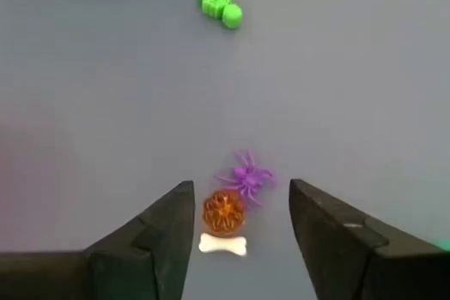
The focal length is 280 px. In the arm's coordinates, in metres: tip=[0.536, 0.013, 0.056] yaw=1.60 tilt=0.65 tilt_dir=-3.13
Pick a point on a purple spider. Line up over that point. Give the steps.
Purple spider: at (247, 180)
Spot straight below the gripper: (237, 202)
Gap right in the picture ~ 0.006 m
Gap up in the picture ~ 0.013 m
Picture right, in the arm's axes = (cos(yaw), sin(yaw)) = (cos(1.60), sin(1.60)) = (-0.029, 1.000)
Picture up, in the arm's axes = (-sin(yaw), cos(yaw)) = (-1.000, -0.029)
Move = gap right * picture right + gap up * picture up = 0.006 * (-0.029, 1.000) + 0.013 * (-1.000, -0.029) = (-0.013, 0.006) m
Goal = tip + move = (0.536, 0.013) + (-0.013, 0.006) = (0.523, 0.019) m
Length of the move = sqrt((-0.013)**2 + 0.006**2) = 0.014 m
Lined up to begin with (within 0.02 m)? 0.014 < 0.02, so yes
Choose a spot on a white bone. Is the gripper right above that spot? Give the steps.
White bone: at (211, 244)
Spot straight below the gripper: (237, 202)
Gap right in the picture ~ -0.014 m
Gap up in the picture ~ -0.023 m
Picture right, in the arm's axes = (cos(yaw), sin(yaw)) = (cos(1.60), sin(1.60)) = (-0.029, 1.000)
Picture up, in the arm's axes = (-sin(yaw), cos(yaw)) = (-1.000, -0.029)
Move = gap right * picture right + gap up * picture up = -0.014 * (-0.029, 1.000) + (-0.023) * (-1.000, -0.029) = (0.023, -0.013) m
Goal = tip + move = (0.536, 0.013) + (0.023, -0.013) = (0.559, 0.000) m
Length of the move = sqrt(0.023**2 + (-0.013)**2) = 0.026 m
Lined up (within 0.02 m)? 0.026 >= 0.02, so no
